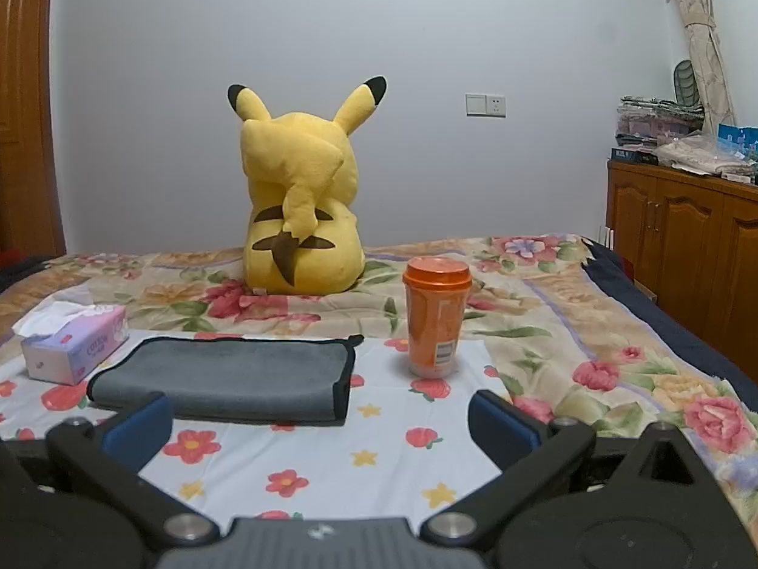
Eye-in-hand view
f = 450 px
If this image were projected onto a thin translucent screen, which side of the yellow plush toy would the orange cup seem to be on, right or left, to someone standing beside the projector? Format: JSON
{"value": "right"}
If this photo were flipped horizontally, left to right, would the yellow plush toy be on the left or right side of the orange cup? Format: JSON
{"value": "right"}
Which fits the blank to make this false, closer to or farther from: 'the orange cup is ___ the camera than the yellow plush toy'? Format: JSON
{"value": "farther from"}
